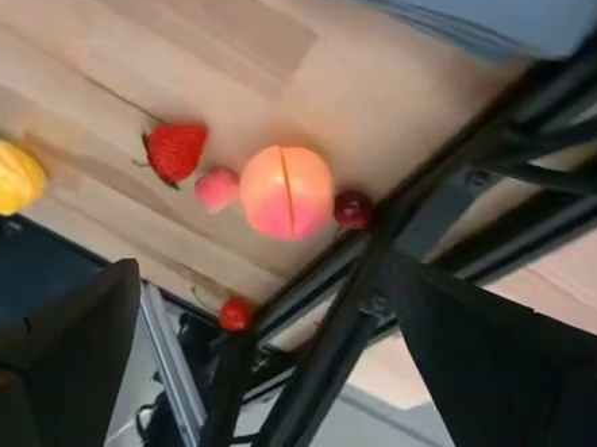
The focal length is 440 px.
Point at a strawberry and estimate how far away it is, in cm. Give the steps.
Position in the image: (176, 141)
Edges: (151, 165), (207, 130)
Apparent span = √((207 − 151)² + (165 − 130)²) = 66 px
Physical span ≈ 3.8 cm
Depth = focal length × physical span ÷ apparent span = 440 × 3.8 ÷ 66 = 25.3 cm
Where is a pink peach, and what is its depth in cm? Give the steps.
Position in the image: (287, 181)
Edges: (239, 193), (332, 193)
Apparent span = 332 − 239 = 93 px
Physical span ≈ 5.2 cm
Depth = focal length × physical span ÷ apparent span = 440 × 5.2 ÷ 93 = 24.6 cm
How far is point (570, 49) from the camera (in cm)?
15.4
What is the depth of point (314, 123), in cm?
23.4
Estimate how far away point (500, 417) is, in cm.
7.2
